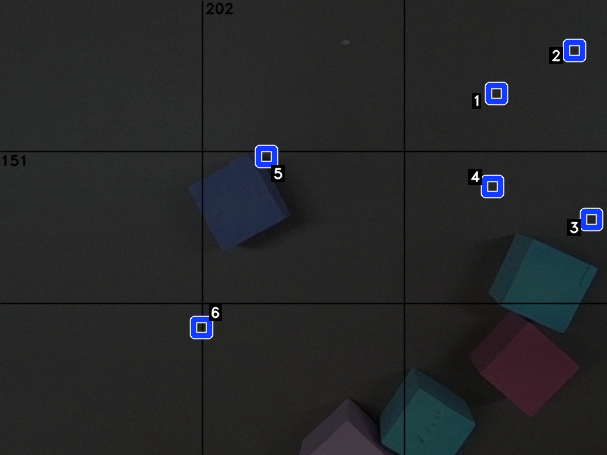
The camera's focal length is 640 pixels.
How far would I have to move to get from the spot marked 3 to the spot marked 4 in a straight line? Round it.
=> 4 inches
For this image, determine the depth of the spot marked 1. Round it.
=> 22 inches
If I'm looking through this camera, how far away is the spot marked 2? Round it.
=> 22 inches
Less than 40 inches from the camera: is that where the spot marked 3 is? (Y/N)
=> Y
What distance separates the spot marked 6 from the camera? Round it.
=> 24 inches
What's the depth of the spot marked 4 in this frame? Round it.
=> 23 inches
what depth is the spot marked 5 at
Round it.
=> 23 inches
